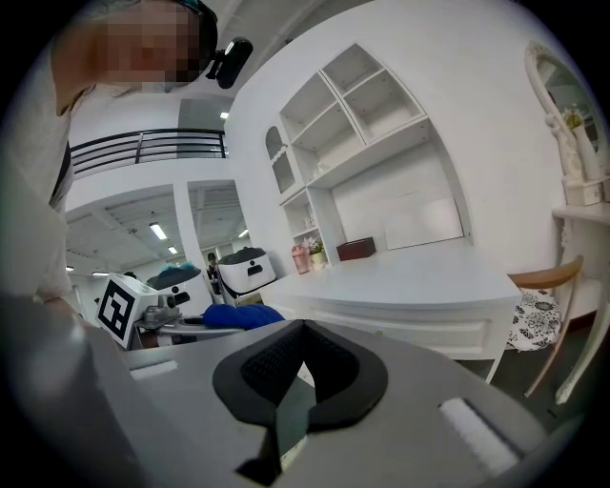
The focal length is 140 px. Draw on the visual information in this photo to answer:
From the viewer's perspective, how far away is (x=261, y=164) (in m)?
1.51

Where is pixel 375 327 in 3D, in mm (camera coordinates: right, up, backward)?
(181, -212, -323)

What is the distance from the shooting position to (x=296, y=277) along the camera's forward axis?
2.773 ft

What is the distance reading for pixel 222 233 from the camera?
4.25 metres

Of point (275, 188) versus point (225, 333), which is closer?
point (225, 333)

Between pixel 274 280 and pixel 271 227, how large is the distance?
2.023 feet

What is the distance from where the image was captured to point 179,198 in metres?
1.62

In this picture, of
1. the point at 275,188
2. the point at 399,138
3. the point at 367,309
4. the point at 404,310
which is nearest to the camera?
the point at 404,310

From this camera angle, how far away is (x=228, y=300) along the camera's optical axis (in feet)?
4.47

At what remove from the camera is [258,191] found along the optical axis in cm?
166.8

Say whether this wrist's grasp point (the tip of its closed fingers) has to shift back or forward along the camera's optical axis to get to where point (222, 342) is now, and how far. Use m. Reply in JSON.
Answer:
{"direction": "back", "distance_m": 0.039}

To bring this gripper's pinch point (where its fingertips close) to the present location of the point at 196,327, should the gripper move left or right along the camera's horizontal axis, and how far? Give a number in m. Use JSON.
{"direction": "left", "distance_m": 0.128}

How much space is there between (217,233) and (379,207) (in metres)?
4.70

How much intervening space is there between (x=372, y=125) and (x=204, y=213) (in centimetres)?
387.9

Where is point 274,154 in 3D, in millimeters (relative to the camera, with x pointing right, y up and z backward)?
(-223, 671, -947)

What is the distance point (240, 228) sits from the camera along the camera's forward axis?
444.4cm

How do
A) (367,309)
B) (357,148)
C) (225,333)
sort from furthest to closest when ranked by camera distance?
(357,148) → (367,309) → (225,333)

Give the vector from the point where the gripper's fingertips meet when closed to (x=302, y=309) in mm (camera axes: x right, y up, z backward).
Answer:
(-3, -195, -426)

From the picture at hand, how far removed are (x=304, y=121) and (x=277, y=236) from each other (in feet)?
3.79

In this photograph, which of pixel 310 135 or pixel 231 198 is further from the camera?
pixel 231 198

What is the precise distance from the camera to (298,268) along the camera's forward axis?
91.4 cm

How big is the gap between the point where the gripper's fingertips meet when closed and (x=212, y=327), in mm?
124

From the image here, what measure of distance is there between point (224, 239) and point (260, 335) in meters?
5.32

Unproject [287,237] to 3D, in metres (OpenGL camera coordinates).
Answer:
(-0.185, 0.082, -1.472)

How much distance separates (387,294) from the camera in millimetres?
325

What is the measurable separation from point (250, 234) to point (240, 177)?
35.47 inches

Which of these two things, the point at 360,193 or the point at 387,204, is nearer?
the point at 387,204
